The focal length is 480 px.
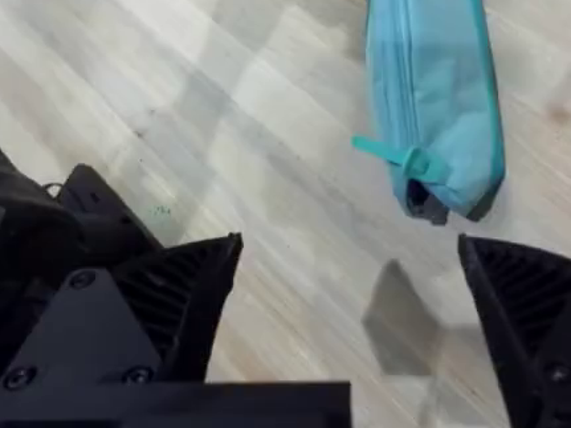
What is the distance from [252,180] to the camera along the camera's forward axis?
43.8 centimetres

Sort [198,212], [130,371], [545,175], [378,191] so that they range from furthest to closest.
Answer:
[198,212], [378,191], [545,175], [130,371]

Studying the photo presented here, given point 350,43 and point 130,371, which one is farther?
point 350,43

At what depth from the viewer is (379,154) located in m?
0.294

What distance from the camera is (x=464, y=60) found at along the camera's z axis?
12.04 inches

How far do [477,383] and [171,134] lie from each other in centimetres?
35.1

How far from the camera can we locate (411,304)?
359 mm

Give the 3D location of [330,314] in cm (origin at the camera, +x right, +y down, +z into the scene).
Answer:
(3.7, 8.1, 38.9)

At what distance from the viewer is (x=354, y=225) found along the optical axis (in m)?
0.387

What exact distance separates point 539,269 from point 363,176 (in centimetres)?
24.9

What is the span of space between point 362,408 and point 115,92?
39.7cm

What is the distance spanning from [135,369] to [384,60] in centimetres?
23.6

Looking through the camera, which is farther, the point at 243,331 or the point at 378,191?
the point at 243,331

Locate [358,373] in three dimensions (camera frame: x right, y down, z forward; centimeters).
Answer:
(5.7, 12.3, 37.4)

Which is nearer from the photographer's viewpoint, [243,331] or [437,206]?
[437,206]

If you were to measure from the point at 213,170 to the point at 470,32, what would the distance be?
0.253 meters

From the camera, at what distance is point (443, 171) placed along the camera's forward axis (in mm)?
286

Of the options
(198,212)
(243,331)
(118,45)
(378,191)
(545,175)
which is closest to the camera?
(545,175)

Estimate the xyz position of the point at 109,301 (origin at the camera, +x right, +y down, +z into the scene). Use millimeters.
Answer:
(-48, 24, 141)

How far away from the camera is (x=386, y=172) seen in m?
0.378

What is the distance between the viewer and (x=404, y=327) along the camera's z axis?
14.14 inches

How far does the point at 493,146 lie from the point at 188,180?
0.280 meters

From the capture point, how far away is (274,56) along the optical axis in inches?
17.29
